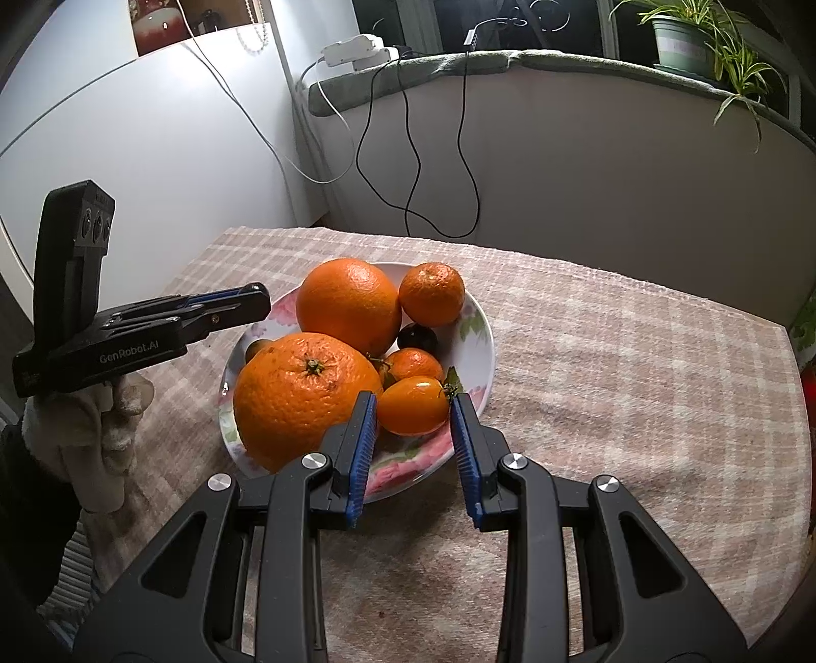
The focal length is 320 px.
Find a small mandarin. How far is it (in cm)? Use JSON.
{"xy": [430, 292], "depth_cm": 17.6}
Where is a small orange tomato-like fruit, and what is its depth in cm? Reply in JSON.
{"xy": [412, 405], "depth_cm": 11.3}
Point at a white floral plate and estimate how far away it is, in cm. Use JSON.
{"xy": [480, 326], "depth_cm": 18.0}
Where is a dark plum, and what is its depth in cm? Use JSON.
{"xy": [416, 337], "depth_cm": 19.0}
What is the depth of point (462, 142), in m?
0.47
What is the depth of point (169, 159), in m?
0.36
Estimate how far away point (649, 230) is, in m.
0.41
